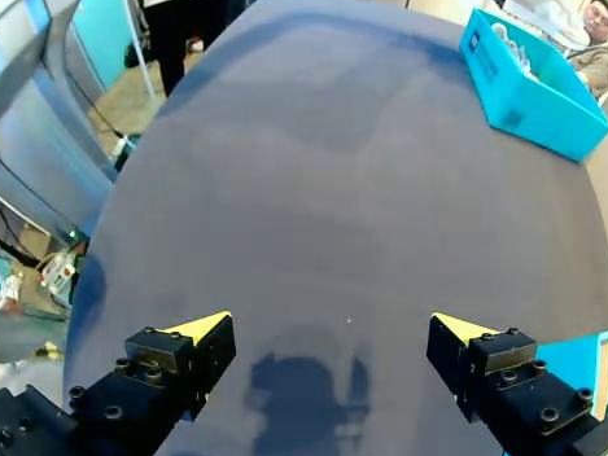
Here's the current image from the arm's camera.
[request] Can you tell how far the spot at (103, 285) is from the camera in cm? Leave out the unit.
[reply] 31.0
[request] Depth check: is the spot at (184, 163) in front of the spot at (502, 286) from the camera's point of view? True or false?
[reply] false
[request] Is the spot at (428, 53) set back farther from the camera than the spot at (374, 294)? True or false?
[reply] true
[request] How much is the distance from the spot at (374, 294) to the spot at (184, 163) in cm? Leave out the unit.
[reply] 33.0
[request] Give me the depth of the spot at (160, 288). (Unit: cm) Leave out the unit.
[reply] 31.1
[request] Work out how far the spot at (160, 288) is from the spot at (445, 0). (Unit: cm) Leave out the unit.
[reply] 230.1
